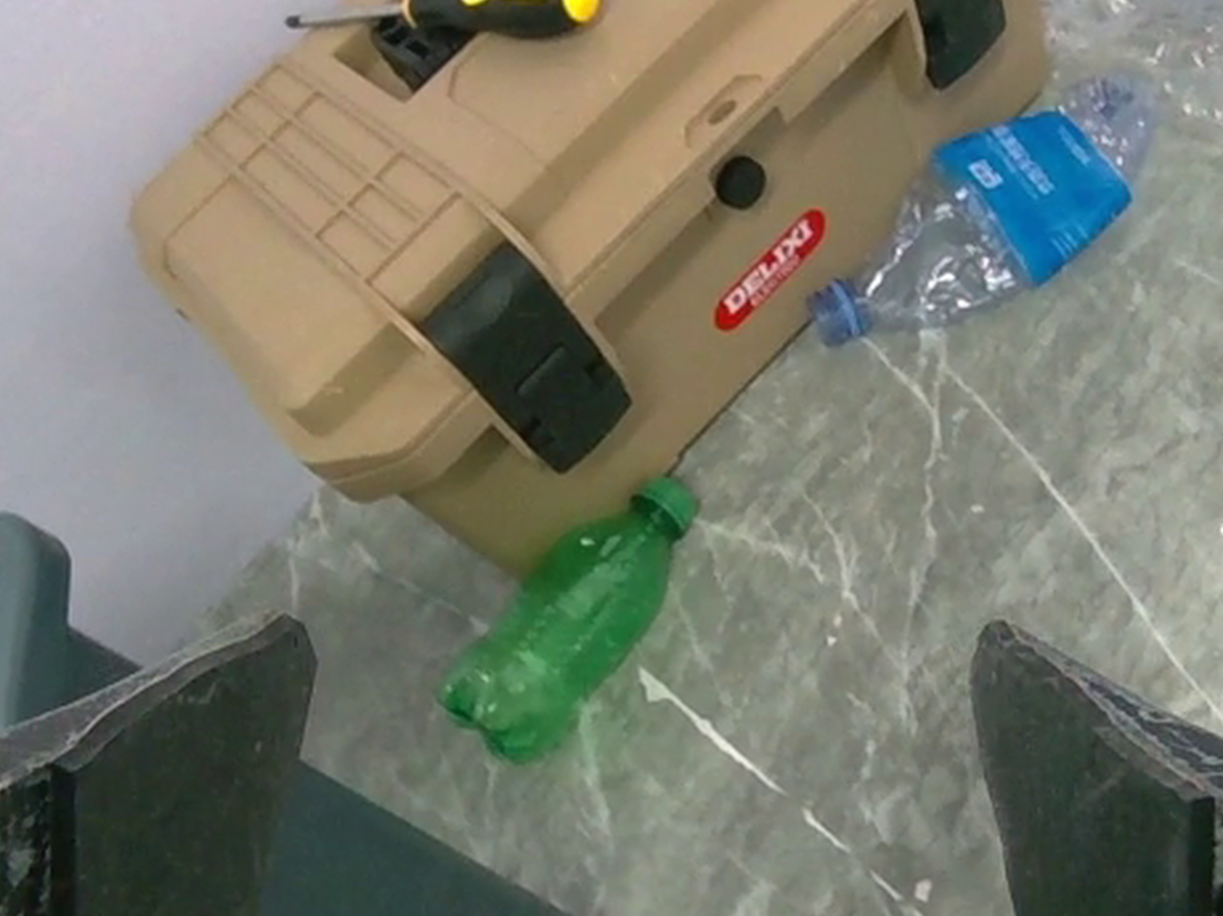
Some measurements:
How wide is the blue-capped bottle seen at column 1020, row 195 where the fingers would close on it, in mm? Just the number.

87

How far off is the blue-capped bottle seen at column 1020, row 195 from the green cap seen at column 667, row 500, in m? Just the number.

0.237

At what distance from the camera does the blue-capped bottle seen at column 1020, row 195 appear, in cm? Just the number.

58.0

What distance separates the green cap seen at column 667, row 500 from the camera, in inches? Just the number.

23.0

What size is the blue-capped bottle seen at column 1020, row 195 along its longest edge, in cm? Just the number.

18.5

